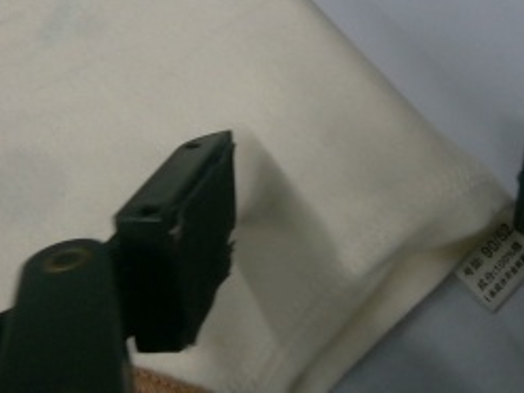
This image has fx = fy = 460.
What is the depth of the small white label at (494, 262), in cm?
9.7
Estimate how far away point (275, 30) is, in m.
0.134
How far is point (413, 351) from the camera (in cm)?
10.0
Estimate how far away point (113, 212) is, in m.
0.118
